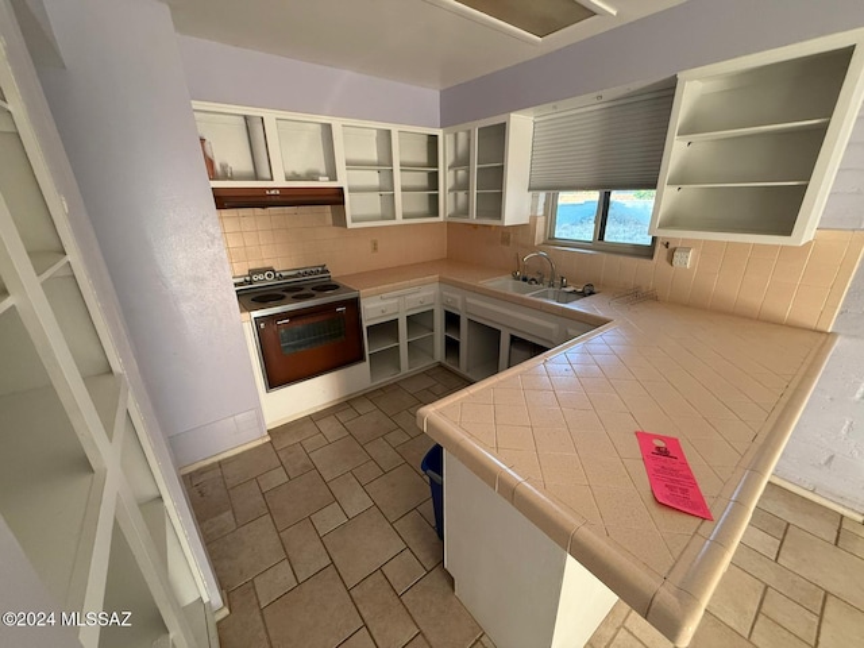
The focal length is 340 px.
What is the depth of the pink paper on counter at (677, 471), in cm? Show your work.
Opposite edges: (637, 432), (711, 520)
True size ≈ 28.7 cm
Size in the image = sqrt((711 - 637)^2 + (520 - 432)^2) = 115 px
Distance = focal length * true size / size in the image = 340 * 28.7 / 115 = 84.9 cm
